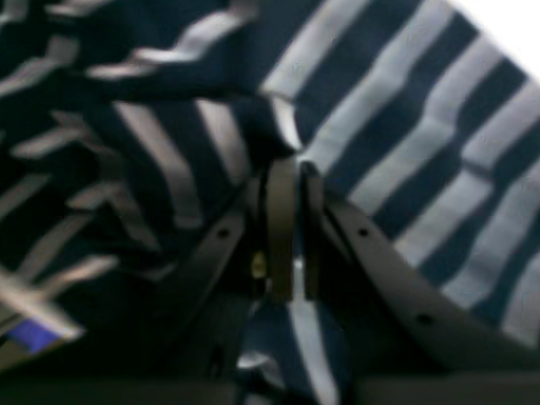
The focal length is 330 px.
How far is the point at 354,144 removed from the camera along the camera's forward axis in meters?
0.127

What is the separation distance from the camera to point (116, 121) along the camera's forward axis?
4.98 inches

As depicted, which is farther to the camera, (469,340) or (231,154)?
(231,154)

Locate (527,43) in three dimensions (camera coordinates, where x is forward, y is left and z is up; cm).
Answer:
(13.1, -11.0, 6.8)

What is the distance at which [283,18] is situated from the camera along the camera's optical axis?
121mm

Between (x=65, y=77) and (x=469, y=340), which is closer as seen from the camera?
(x=469, y=340)

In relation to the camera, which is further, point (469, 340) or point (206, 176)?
point (206, 176)

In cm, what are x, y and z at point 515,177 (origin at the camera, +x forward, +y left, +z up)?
(13.9, -11.0, 1.1)

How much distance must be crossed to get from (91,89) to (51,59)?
0.075ft

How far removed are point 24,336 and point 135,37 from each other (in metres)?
0.299

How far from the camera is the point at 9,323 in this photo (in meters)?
0.258

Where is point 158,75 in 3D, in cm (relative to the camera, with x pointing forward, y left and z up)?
(13.0, 4.3, 4.9)

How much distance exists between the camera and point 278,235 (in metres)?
0.096

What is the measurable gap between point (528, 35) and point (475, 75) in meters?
0.028

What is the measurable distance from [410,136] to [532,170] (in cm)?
6.2

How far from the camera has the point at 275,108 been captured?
0.394 ft

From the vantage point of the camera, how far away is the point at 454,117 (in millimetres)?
135

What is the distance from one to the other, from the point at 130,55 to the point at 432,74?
0.409ft

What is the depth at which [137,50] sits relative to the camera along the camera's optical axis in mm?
136

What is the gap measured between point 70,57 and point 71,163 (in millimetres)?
44

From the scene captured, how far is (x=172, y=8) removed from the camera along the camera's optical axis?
0.438 ft
